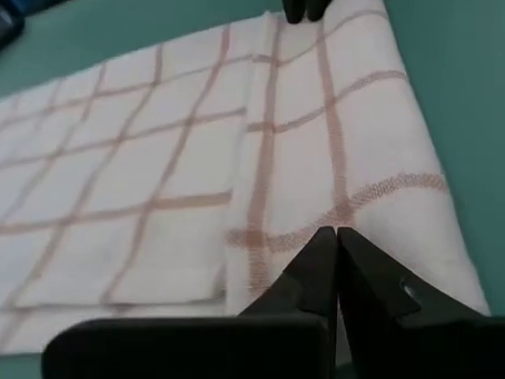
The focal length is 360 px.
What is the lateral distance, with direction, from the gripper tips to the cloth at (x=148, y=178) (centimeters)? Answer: It's 9.1 cm to the left.
